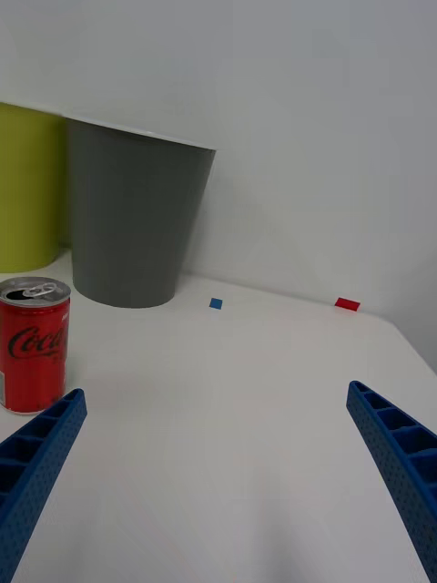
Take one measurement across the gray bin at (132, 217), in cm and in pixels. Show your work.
True span ~ 16.1 cm
Edge pixels: (70, 207), (189, 233)
Apparent span = sqrt((189 - 70)**2 + (233 - 207)**2) = 122 px
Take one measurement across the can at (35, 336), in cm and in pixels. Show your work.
True span ~ 11.0 cm
Edge pixels: (35, 277), (35, 412)
Apparent span = 412 - 277 = 135 px
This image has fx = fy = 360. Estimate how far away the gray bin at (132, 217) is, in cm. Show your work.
Depth = focal length * true span / apparent span = 360 * 16.1 / 122 = 47.5 cm
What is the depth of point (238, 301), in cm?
61.1
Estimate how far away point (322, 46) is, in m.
0.522
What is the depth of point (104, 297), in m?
0.493
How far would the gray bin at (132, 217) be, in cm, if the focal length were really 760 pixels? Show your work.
Depth = focal length * true span / apparent span = 760 * 16.1 / 122 = 100.3 cm
